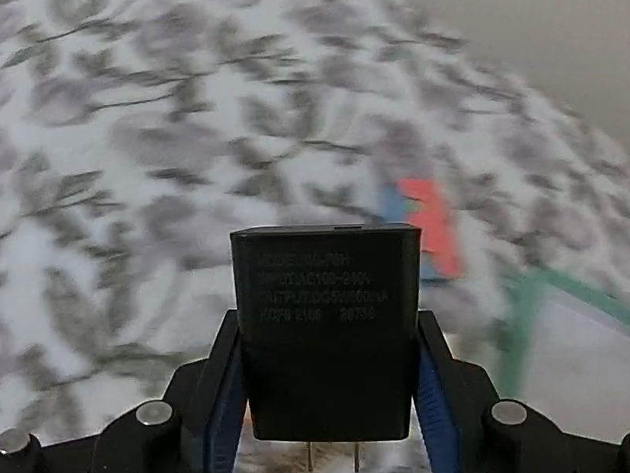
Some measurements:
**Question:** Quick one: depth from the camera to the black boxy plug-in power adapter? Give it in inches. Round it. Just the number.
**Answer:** 4

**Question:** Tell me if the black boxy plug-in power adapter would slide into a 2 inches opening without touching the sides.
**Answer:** Yes

